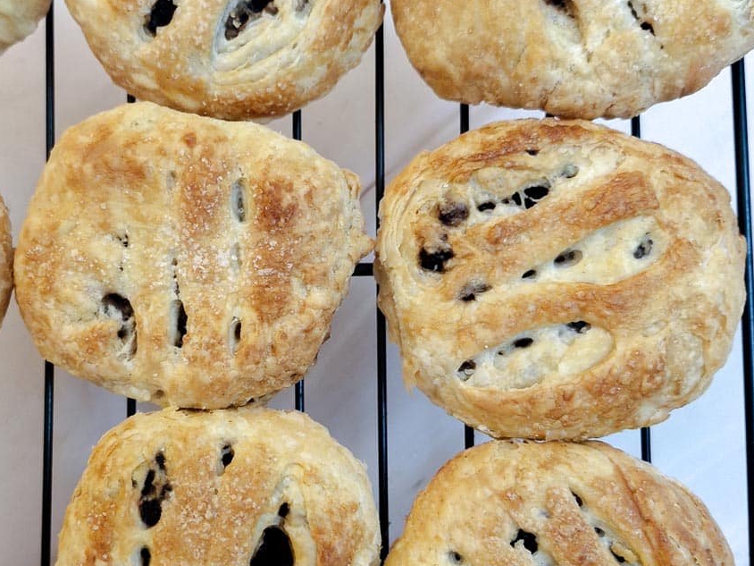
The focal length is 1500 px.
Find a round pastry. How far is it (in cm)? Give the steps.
Position in the image: (557, 277)
Edges: (377, 261), (744, 296)
Span in the image = √((744 − 377)² + (296 − 261)²) = 369 px
Actual span ≈ 8.0 cm
Distance from the camera = focal length × actual span ÷ span in the image = 1500 × 8.0 ÷ 369 = 32.5 cm
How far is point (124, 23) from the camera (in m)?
0.338
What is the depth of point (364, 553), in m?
0.331
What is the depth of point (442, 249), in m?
0.332
